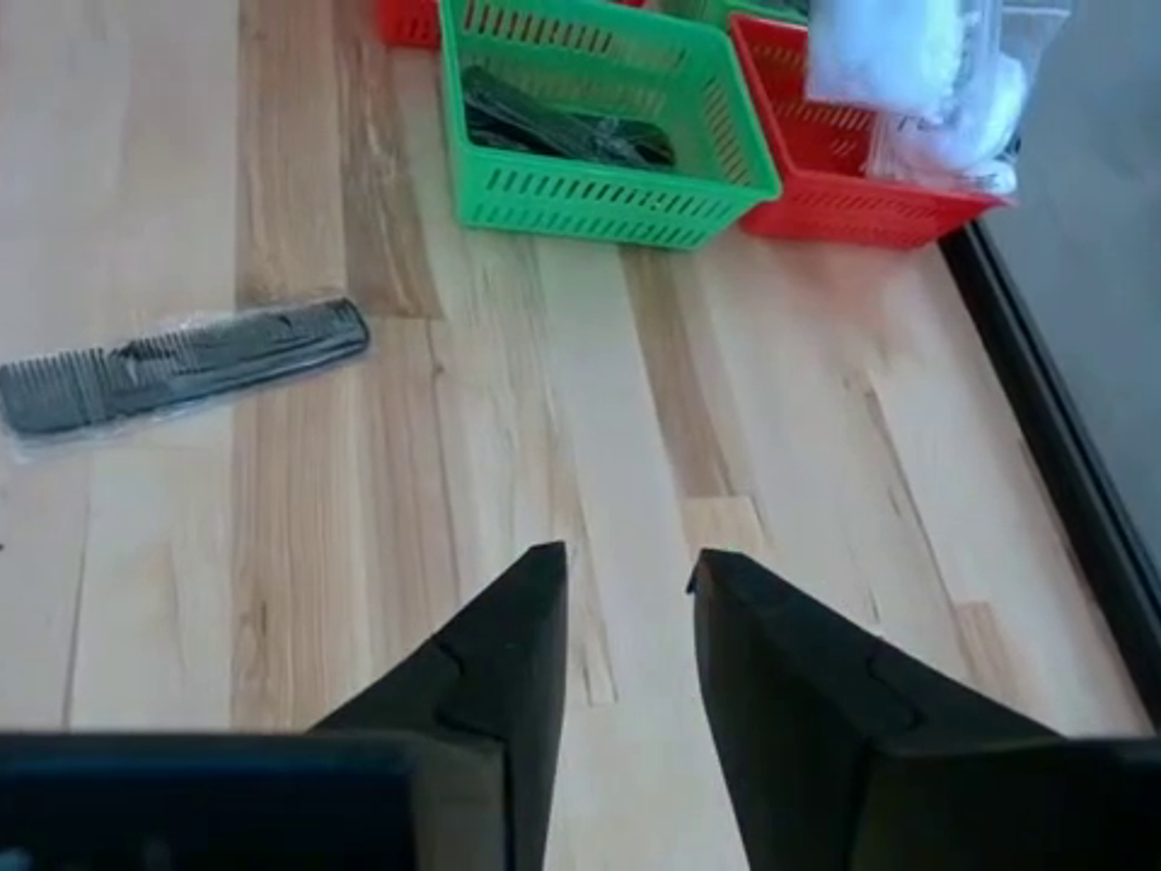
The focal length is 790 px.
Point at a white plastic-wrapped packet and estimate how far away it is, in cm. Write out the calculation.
Location: (898, 49)
Edge pixels: (811, 61), (980, 61)
Size in the image = 980 - 811 = 169 px
True size ~ 9.2 cm
Distance from the camera = focal length * true size / size in the image = 790 * 9.2 / 169 = 43.0 cm
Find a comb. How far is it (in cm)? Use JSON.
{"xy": [68, 390], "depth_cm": 26.8}
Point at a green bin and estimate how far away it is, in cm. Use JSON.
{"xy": [634, 64], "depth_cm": 40.4}
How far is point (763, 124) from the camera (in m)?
0.38
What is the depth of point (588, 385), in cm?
34.6
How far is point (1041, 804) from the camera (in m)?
0.04
